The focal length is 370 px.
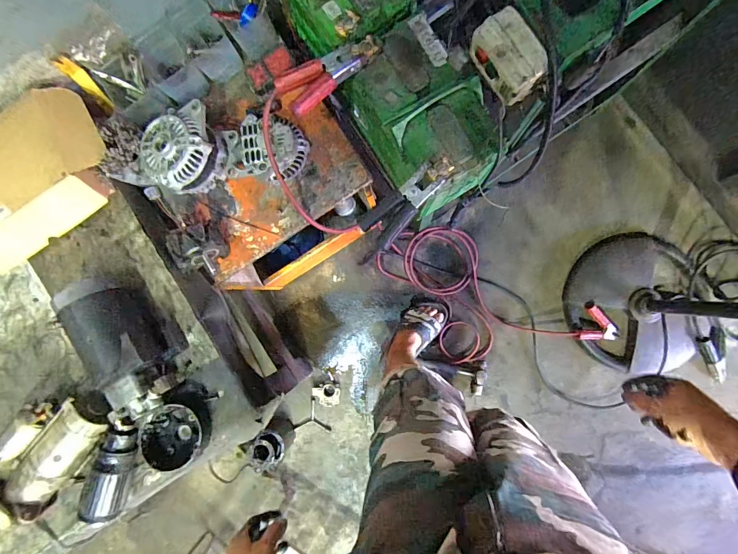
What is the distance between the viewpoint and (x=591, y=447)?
1.140 meters

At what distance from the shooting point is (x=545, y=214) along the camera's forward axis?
1.192 metres

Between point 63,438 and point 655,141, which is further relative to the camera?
point 655,141

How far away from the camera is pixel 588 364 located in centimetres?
115.3

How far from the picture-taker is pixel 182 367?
70.9cm

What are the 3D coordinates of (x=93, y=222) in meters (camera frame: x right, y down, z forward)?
(-0.556, -0.110, 0.741)

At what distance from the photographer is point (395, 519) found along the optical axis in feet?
1.414

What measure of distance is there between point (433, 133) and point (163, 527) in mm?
1501

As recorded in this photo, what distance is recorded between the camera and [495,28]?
476mm

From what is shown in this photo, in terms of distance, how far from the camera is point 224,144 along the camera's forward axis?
733 mm

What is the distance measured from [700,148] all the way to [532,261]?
1.807 feet

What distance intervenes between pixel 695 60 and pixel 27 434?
67.54 inches

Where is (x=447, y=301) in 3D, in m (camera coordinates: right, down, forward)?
(0.257, 0.082, 1.202)

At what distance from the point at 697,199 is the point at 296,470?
1.562 m

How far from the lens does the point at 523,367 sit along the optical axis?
1162 millimetres

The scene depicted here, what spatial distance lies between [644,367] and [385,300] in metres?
0.789

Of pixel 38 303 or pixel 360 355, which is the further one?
pixel 360 355

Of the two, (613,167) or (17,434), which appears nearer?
(17,434)

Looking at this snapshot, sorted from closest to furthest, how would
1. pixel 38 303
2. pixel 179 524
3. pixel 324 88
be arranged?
pixel 324 88
pixel 38 303
pixel 179 524

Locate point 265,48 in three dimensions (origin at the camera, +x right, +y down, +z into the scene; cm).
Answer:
(-21.6, -47.7, 76.6)

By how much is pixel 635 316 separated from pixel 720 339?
10.33 inches

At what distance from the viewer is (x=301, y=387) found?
3.996 ft

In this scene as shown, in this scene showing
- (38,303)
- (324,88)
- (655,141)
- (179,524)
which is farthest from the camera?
(179,524)
